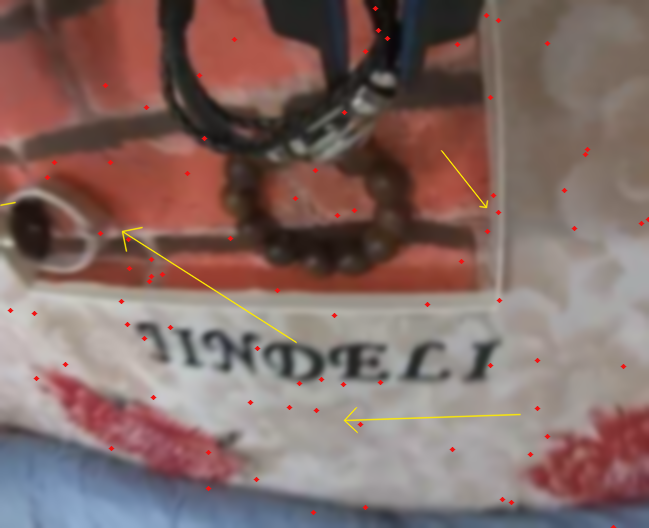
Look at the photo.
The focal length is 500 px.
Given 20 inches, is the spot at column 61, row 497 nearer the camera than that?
No

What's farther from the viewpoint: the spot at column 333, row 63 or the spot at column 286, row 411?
My answer is the spot at column 286, row 411.

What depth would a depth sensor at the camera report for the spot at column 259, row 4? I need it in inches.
7.0 inches or so.

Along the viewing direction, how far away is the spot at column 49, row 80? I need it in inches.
Maybe 8.9 inches.

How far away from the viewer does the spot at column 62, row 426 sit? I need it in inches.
That's 26.2 inches.

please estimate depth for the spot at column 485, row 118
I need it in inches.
It's 7.6 inches away.

